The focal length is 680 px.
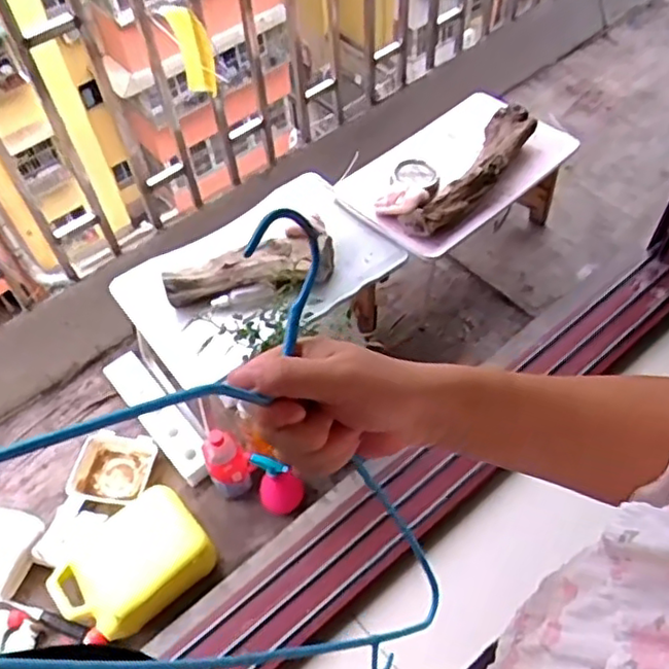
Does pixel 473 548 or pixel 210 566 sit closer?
pixel 210 566

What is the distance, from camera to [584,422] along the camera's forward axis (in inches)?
15.76

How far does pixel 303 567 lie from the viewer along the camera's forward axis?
1312 mm

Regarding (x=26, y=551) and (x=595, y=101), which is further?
(x=595, y=101)

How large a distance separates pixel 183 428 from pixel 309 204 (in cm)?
59.8

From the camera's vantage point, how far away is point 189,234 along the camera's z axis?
5.863 ft

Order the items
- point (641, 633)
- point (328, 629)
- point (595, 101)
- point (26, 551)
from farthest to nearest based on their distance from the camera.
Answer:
1. point (595, 101)
2. point (26, 551)
3. point (328, 629)
4. point (641, 633)

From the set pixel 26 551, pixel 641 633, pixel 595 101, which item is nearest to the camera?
pixel 641 633

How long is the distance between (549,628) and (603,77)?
7.737ft

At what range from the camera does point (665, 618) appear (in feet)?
0.820

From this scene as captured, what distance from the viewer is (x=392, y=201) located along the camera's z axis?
1.551 meters

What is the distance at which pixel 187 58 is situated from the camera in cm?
159.3

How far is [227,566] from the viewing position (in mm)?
1441

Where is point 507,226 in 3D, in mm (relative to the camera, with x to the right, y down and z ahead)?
(479, -297, 1873)

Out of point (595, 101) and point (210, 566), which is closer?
point (210, 566)

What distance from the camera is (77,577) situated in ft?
4.483

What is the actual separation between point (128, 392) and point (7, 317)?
33.1 cm

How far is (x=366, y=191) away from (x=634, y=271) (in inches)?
27.43

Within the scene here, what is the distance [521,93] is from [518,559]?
1.537 m

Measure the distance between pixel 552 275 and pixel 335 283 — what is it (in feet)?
2.103

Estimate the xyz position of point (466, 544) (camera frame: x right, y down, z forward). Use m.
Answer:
(0.295, 0.469, 1.512)

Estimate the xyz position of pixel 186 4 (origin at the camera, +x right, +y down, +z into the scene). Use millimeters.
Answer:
(-317, -708, 1454)

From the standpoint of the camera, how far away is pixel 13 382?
65.14 inches
